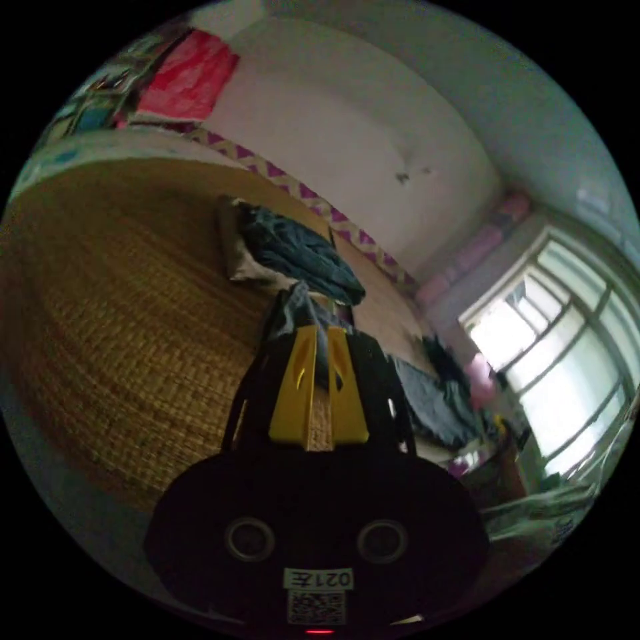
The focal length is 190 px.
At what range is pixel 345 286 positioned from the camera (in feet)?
1.883

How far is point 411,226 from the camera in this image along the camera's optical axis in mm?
1992

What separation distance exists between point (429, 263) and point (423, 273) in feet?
0.578

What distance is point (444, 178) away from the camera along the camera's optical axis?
1.525 metres

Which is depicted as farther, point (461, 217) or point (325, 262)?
point (461, 217)

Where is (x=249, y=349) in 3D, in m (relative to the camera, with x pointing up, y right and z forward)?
(-0.038, -0.118, 0.278)

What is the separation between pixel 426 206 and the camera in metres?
1.797

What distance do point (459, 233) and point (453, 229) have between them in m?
0.139

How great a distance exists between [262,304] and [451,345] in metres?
2.235

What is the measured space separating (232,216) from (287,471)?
1.709 feet

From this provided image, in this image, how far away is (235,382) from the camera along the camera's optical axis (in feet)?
0.751

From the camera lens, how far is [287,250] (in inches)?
16.60

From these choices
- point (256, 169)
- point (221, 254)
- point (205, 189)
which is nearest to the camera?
point (221, 254)

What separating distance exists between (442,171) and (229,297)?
2567 mm

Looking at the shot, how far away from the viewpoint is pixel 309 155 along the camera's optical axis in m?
1.447

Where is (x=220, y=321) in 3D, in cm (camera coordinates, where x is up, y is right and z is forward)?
(0.5, -16.4, 27.1)

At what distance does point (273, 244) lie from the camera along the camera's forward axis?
39.2 centimetres

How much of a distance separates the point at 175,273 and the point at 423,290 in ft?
8.675

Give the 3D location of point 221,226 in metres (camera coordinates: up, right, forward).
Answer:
(0.245, -0.257, 0.393)

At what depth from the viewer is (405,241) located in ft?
7.021

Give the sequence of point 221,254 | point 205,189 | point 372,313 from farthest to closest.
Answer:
point 372,313 > point 205,189 > point 221,254

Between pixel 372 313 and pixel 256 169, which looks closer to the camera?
pixel 372 313
